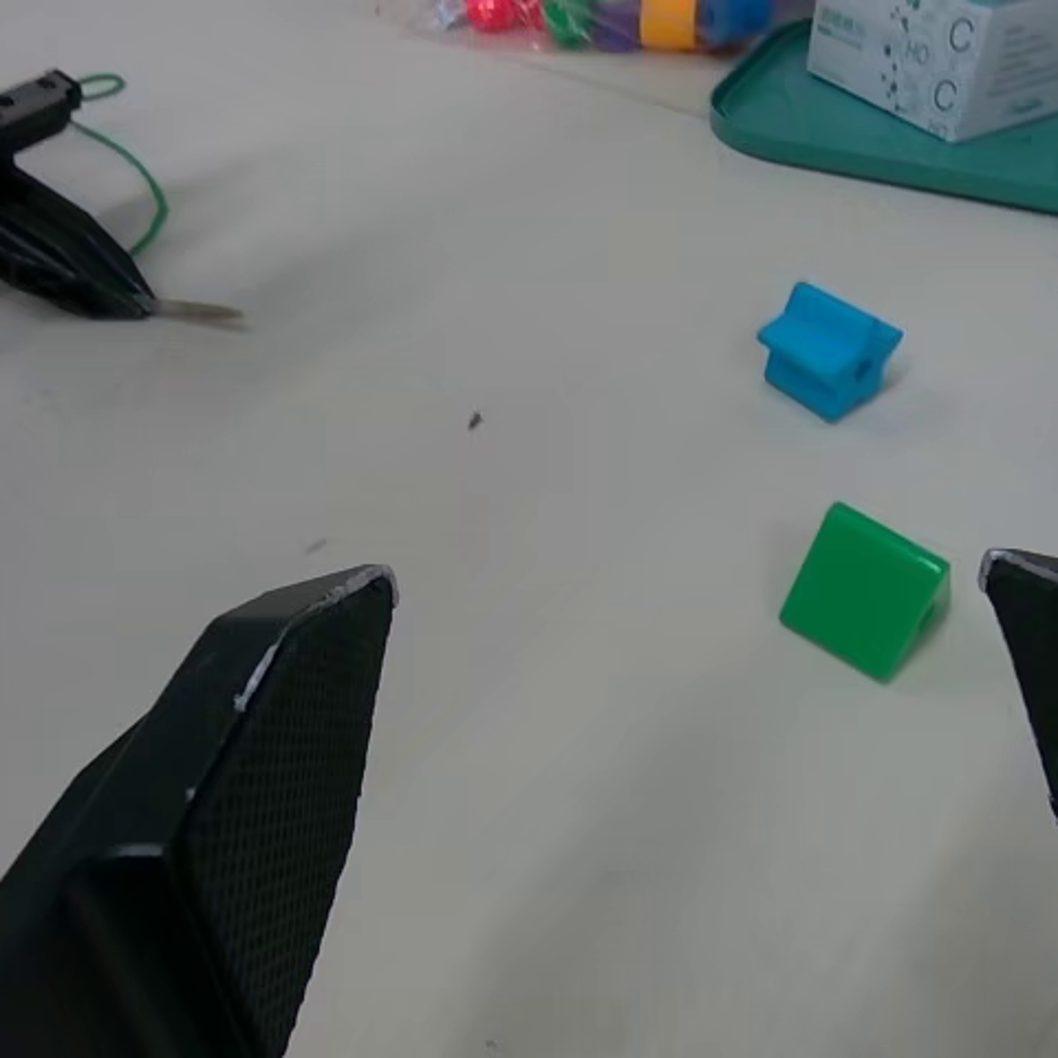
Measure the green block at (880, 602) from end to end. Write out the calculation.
True size: about 3.0 cm
Edges: (804, 560), (927, 628)
Size in pixels = sqrt((927 - 804)^2 + (628 - 560)^2) = 141 px
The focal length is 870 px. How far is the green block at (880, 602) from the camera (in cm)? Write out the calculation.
Depth = focal length * true size / size in pixels = 870 * 3.0 / 141 = 18.5 cm
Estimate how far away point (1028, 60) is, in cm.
37.9
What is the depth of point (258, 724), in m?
0.065
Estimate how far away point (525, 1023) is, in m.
0.145
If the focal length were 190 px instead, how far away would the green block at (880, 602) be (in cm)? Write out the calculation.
Depth = focal length * true size / size in pixels = 190 * 3.0 / 141 = 4.0 cm
